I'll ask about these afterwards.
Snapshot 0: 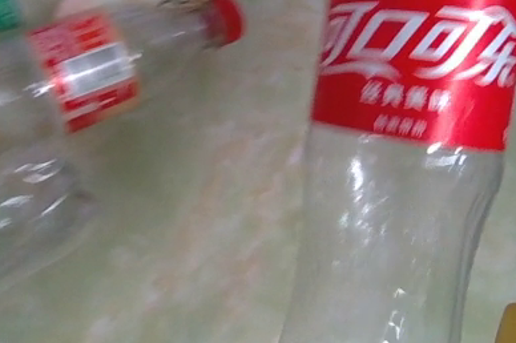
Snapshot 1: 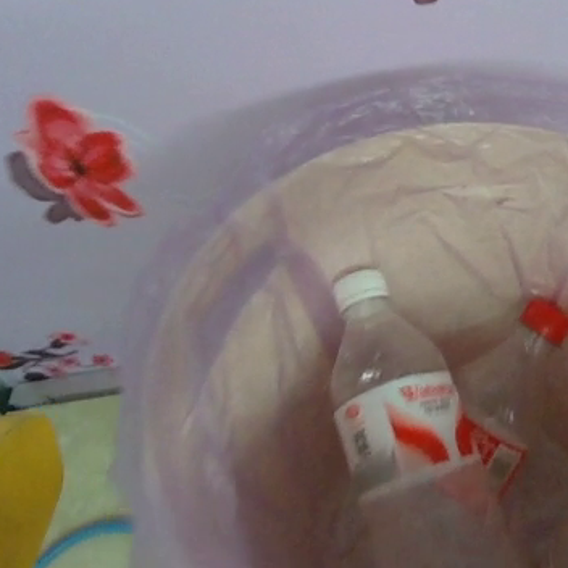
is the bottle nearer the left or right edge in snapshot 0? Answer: right
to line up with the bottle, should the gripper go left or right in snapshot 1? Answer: right
